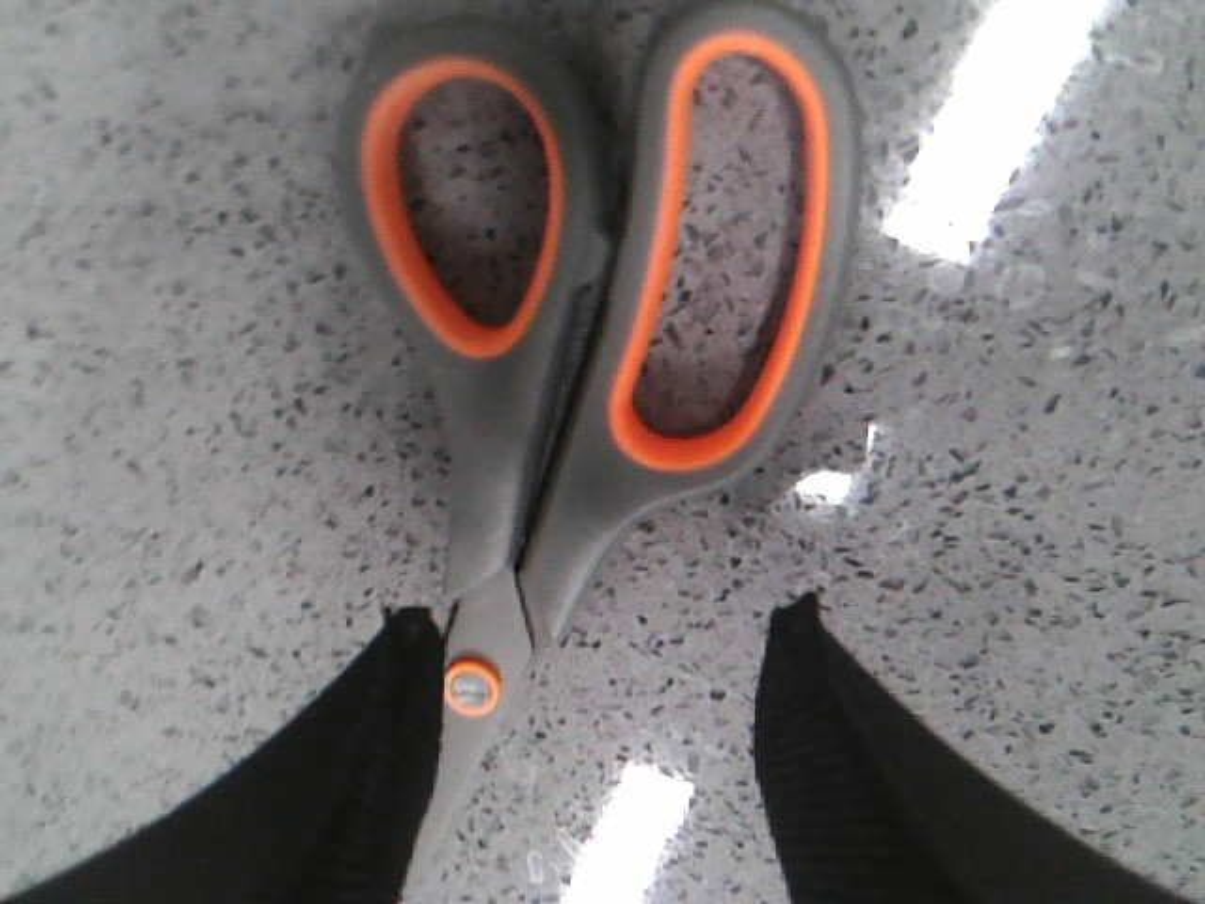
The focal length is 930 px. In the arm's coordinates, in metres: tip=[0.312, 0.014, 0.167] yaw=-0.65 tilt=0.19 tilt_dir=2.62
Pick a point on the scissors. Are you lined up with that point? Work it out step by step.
Scissors: at (558, 466)
Going straight down, the gripper lands at: (645, 525)
Offset right in the image ≈ -0.015 m
Offset up in the image ≈ 0.009 m
Image right, in the arm's axes = (cos(yaw), sin(yaw)) = (cos(-0.65), sin(-0.65)) = (0.796, -0.605)
Image up, in the arm's axes = (-sin(yaw), cos(yaw)) = (0.605, 0.796)
Move = offset right × image right + offset up × image up = -0.015 × (0.796, -0.605) + 0.009 × (0.605, 0.796) = (-0.006, 0.016) m
Goal = tip + move = (0.312, 0.014) + (-0.006, 0.016) = (0.306, 0.030) m
Distance to move = √((-0.006)² + 0.016²) = 0.017 m
Lined up (within 0.02 m)? 0.017 < 0.02, so yes
